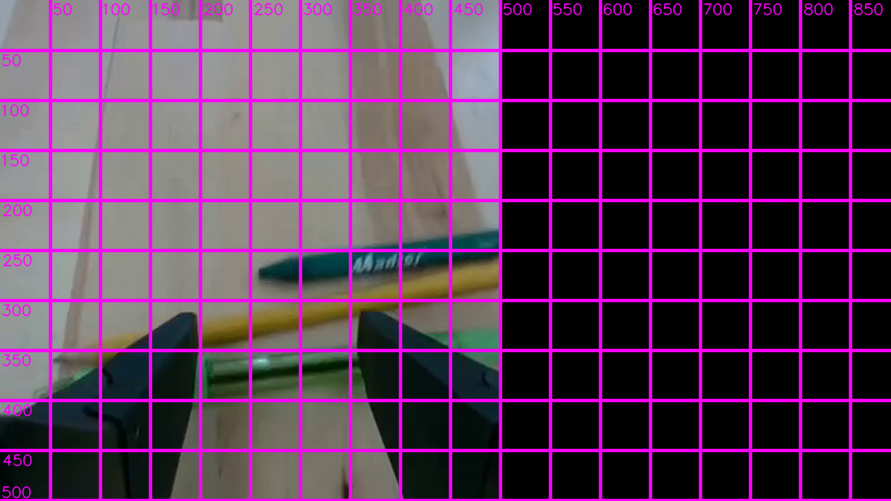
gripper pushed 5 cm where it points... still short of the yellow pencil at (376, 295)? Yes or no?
no

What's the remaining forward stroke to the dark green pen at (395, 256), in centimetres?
Only counting the approach direction, the dark green pen at (395, 256) is forward of the fingertip plane by 3.6 cm.

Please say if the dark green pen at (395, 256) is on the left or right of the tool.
To center on the dark green pen at (395, 256), the arm must translate right.

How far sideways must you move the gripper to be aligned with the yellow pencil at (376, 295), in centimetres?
Lining my fingers up with the yellow pencil at (376, 295) takes a sideways move of 3.1 cm right.

